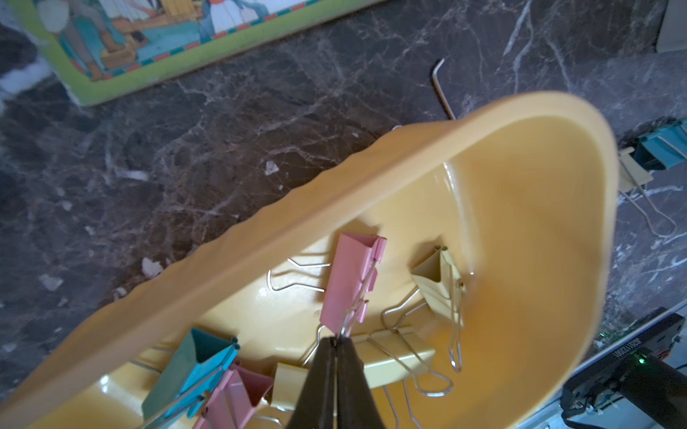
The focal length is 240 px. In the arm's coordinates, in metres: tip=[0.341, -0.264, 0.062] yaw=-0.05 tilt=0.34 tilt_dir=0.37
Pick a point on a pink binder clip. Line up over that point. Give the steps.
Pink binder clip: at (349, 281)
Going straight down, the gripper lands at: (311, 283)
Error right in the picture ≈ 0.016 m
Error up in the picture ≈ 0.010 m
Picture right, in the arm's axes = (cos(yaw), sin(yaw)) = (cos(-0.05), sin(-0.05)) = (0.999, -0.050)
Picture up, in the arm's axes = (-sin(yaw), cos(yaw)) = (0.050, 0.999)
Move = error right × picture right + error up × picture up = 0.016 × (0.999, -0.050) + 0.010 × (0.050, 0.999) = (0.016, 0.009) m
Target = tip + move = (0.341, -0.264) + (0.016, 0.009) = (0.357, -0.255) m
Length of the move = √(0.016² + 0.009²) = 0.018 m
Lined up already (within 0.02 m)? 0.018 < 0.02, so yes
